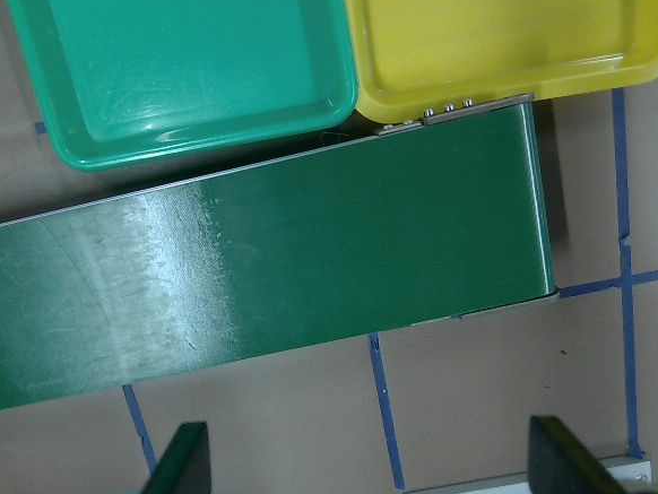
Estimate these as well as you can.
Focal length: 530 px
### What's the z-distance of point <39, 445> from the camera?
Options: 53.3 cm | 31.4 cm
53.3 cm

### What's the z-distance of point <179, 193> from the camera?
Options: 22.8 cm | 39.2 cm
39.2 cm

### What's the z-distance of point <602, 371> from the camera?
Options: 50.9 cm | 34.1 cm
50.9 cm

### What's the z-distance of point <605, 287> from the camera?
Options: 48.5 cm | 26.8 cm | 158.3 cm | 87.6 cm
48.5 cm

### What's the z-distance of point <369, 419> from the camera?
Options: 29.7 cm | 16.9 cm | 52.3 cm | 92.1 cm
52.3 cm

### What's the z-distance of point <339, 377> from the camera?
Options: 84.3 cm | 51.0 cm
51.0 cm

